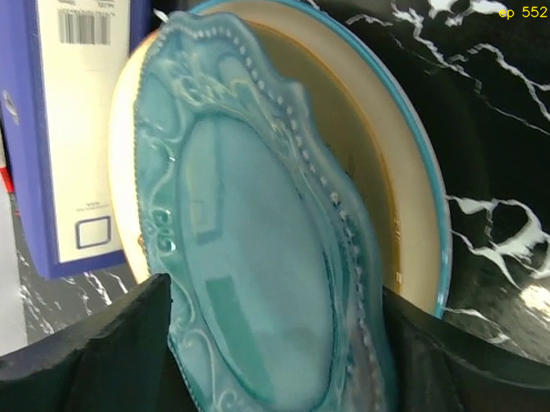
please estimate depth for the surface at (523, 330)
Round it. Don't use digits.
sixteen centimetres

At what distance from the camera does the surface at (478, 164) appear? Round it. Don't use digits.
sixteen centimetres

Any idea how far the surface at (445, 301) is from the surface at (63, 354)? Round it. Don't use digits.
thirteen centimetres

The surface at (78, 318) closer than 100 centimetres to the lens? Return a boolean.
true

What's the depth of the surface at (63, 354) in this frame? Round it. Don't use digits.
eight centimetres

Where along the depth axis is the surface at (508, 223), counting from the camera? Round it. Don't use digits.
sixteen centimetres

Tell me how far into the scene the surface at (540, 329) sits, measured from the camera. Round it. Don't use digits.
sixteen centimetres

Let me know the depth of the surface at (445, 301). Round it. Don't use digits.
sixteen centimetres

